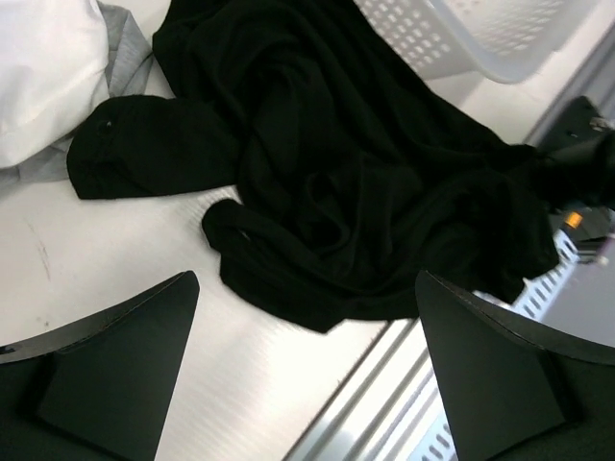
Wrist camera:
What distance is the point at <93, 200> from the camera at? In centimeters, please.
26.4

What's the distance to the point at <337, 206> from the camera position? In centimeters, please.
27.0

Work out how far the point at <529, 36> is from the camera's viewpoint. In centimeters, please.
27.4

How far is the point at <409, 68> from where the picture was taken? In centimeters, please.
31.2

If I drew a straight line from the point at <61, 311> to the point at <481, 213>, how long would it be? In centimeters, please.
33.1

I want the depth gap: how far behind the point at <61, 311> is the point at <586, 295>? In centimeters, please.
14.0

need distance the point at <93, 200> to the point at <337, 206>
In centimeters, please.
17.2

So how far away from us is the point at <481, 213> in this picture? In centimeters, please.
32.1

